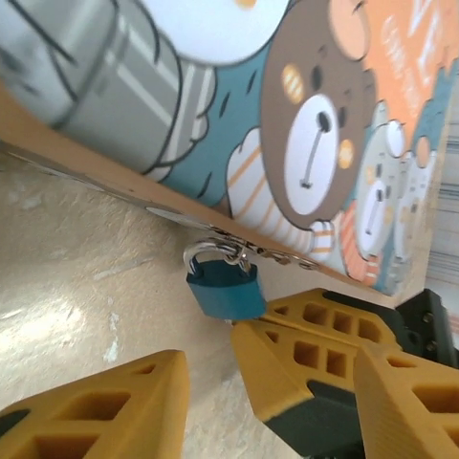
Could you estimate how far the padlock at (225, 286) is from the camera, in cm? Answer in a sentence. The padlock at (225, 286) sits 13.2 cm from the camera.
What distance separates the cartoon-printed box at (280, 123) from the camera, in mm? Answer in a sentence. The cartoon-printed box at (280, 123) is at a depth of 74 mm.
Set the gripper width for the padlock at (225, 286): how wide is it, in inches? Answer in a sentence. The real width of the padlock at (225, 286) is roughly 1.0 in.
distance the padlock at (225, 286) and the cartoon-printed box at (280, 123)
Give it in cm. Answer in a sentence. As the crow flies, the padlock at (225, 286) to the cartoon-printed box at (280, 123) is 7.3 cm.
